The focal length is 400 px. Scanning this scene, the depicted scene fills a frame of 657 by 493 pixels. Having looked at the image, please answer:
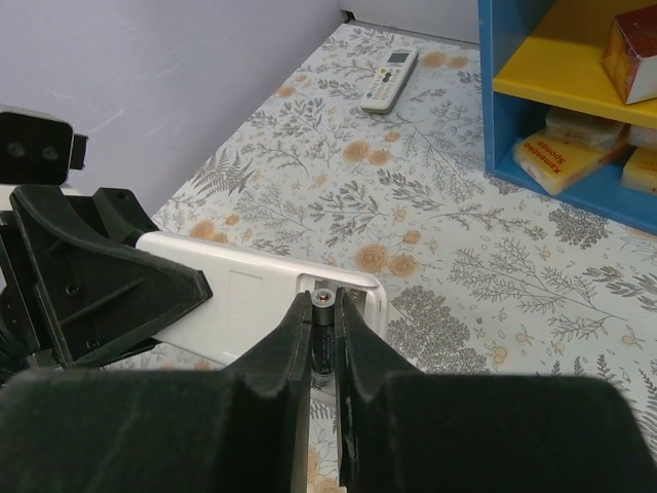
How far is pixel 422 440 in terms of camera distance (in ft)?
0.101

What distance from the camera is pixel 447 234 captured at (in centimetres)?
47.3

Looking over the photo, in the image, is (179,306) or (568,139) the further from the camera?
(568,139)

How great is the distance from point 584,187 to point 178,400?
0.498 m

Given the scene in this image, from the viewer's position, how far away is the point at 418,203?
50.8 centimetres

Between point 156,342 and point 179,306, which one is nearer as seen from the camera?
point 179,306

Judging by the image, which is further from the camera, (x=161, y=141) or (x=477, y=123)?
(x=161, y=141)

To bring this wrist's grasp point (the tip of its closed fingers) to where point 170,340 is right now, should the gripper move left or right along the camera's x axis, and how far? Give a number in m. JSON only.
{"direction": "left", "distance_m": 0.074}

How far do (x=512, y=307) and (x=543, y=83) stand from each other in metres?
0.213

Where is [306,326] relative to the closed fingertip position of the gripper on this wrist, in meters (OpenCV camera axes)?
(-0.005, 0.001, -0.040)

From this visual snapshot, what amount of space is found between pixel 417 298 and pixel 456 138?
0.772ft

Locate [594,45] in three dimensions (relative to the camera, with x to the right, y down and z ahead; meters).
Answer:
(0.235, -0.182, 0.353)

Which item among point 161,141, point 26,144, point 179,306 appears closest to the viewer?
point 179,306

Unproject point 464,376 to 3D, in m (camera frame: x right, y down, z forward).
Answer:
(0.012, 0.011, 0.034)

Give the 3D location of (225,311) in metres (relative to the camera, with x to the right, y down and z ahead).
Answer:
(-0.045, 0.027, 0.177)

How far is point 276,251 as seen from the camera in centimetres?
54.9

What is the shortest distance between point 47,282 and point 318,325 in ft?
0.493

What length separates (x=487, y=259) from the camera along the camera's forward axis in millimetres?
442

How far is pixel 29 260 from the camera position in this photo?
8.28 inches

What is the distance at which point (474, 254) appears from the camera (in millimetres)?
450

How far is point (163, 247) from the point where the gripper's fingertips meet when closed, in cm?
9.1

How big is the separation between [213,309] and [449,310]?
1.015 ft

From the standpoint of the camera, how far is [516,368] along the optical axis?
379 millimetres

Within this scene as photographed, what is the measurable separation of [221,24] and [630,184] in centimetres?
61.8

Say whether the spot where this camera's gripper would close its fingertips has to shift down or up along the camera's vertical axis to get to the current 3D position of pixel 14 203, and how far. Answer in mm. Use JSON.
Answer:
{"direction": "up", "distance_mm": 43}

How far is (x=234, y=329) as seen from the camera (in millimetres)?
176

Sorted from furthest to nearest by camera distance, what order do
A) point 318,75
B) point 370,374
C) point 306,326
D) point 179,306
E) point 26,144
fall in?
point 318,75
point 26,144
point 179,306
point 306,326
point 370,374
